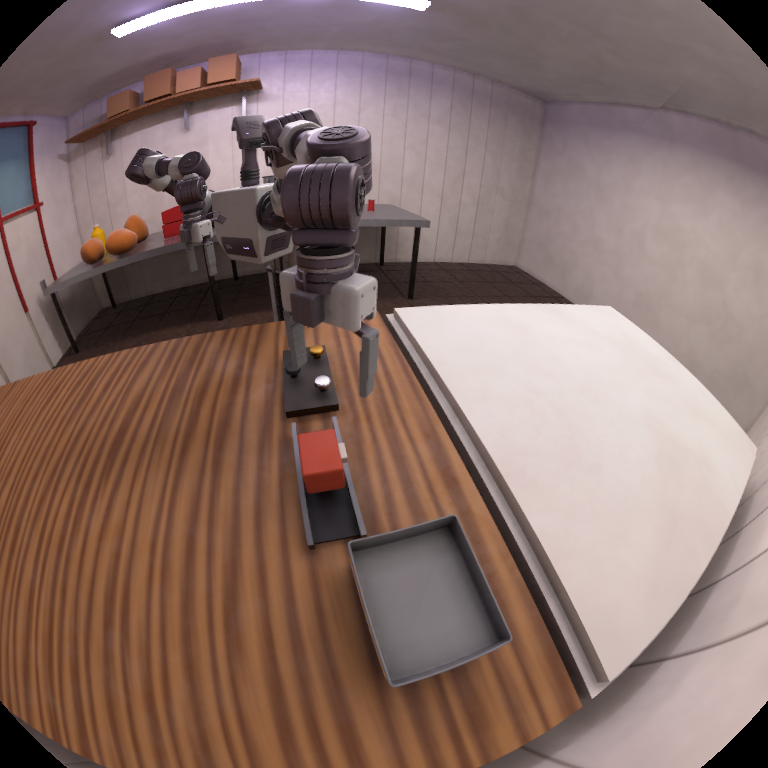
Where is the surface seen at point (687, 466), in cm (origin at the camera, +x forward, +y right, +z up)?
(46.2, 77.3, -21.0)

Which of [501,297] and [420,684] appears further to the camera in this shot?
[501,297]

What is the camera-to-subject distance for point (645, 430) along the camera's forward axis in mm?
559

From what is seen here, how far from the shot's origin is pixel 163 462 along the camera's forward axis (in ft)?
1.53

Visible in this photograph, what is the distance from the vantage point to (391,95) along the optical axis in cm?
243.7

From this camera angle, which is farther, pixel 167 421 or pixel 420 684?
pixel 167 421

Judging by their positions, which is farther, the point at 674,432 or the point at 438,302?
the point at 438,302

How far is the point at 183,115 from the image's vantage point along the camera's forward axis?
6.157 ft

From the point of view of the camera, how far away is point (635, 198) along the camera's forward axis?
210.8 centimetres

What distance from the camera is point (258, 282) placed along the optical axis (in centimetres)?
330.1

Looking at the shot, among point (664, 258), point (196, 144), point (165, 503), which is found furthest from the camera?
point (196, 144)

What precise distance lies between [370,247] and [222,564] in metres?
4.04

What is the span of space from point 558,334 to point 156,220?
13.982ft

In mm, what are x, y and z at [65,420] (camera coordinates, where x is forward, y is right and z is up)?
(490, -886, -102)

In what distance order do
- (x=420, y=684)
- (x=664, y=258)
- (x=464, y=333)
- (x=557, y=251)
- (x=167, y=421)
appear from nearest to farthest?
(x=420, y=684), (x=167, y=421), (x=464, y=333), (x=664, y=258), (x=557, y=251)

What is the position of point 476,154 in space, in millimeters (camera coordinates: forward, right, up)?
(3173, 1282, 3182)

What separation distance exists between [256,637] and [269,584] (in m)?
0.09

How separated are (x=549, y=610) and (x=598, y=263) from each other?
411.4 cm

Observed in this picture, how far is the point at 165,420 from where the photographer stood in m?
0.55

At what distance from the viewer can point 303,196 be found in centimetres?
22.9

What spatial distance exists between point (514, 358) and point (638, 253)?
3.36 meters

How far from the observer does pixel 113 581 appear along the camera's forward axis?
0.27 m

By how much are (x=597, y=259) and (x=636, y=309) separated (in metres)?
0.85
